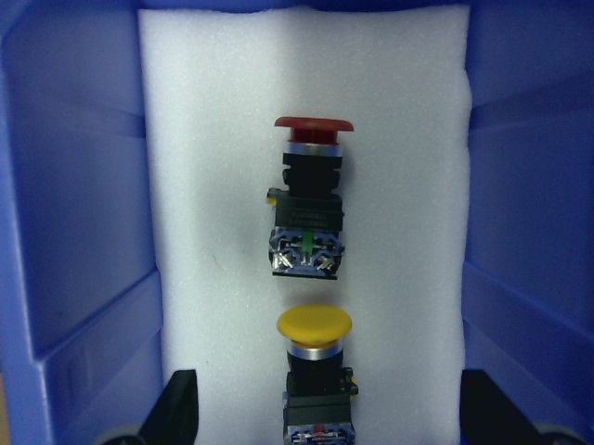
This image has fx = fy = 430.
1. Suppose a grasp at the current spot misses the white foam. Seen from the camera, which side of the white foam did the empty grasp land on, left or right?
right
2. Which way, left or right, should a helper shove the white foam, as seen by the camera, so the gap between it and the gripper grows?
left
3. If objects in the photo were listed from top to bottom, which of the yellow button seen at [312, 324] or the white foam would come earlier?
the white foam
